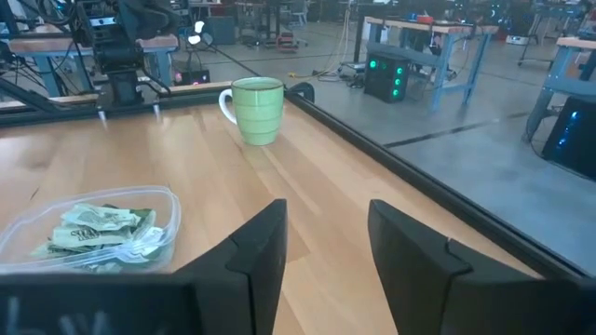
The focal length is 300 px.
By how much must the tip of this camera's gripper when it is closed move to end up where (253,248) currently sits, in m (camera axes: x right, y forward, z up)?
(-0.020, -0.041, 0.000)

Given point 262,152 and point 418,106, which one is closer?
point 262,152

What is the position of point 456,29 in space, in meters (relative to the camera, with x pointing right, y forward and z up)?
(1.409, 2.649, 1.219)

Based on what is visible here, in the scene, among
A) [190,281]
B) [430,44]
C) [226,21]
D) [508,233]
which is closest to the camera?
[190,281]

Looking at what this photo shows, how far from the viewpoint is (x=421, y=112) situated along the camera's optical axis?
3290 millimetres

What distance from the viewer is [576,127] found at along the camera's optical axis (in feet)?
7.280

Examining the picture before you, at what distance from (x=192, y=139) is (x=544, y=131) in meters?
3.141

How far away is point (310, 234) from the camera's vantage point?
1.122ft

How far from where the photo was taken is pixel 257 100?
1.590ft

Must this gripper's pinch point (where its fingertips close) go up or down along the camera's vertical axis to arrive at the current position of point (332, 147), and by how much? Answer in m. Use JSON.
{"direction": "up", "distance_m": 0.054}

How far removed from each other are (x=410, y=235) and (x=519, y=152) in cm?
307.1

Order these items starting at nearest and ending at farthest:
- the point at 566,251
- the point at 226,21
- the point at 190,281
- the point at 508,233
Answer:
the point at 190,281 < the point at 508,233 < the point at 566,251 < the point at 226,21

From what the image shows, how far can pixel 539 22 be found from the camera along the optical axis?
2.858m

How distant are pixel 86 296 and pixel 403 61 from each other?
3635 mm

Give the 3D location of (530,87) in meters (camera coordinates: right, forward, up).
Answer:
(2.485, 3.191, 0.845)

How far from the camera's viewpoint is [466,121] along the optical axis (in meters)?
3.070

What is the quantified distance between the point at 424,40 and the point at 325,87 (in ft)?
4.186

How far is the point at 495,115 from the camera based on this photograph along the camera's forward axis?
317.1 cm

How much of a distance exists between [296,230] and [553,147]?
2887 millimetres

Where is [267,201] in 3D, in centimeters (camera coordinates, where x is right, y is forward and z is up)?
(-3.9, 39.5, -4.5)

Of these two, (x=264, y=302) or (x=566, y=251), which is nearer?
(x=264, y=302)

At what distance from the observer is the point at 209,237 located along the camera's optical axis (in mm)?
333

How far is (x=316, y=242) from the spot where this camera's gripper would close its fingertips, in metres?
0.232

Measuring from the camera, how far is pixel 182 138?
0.555 meters

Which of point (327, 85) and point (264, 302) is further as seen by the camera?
point (327, 85)

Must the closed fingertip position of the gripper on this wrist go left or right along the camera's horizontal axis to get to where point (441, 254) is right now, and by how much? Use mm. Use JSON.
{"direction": "right", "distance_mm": 21}

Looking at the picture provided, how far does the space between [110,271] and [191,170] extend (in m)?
0.212
